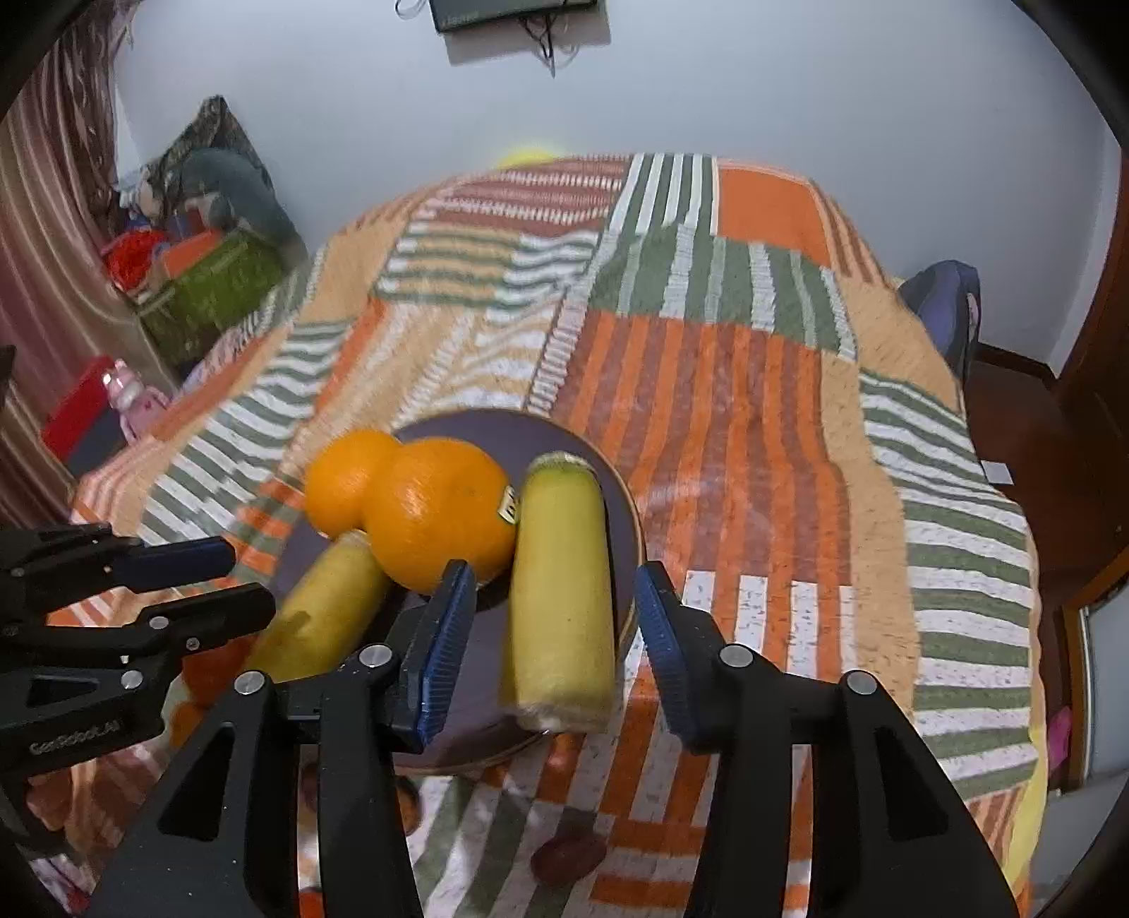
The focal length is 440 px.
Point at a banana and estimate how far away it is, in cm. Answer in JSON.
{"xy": [558, 658], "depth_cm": 12.3}
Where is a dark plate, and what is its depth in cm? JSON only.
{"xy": [476, 737], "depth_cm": 14.2}
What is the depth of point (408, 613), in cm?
9.6
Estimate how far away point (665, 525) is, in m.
0.197
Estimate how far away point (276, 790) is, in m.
0.047
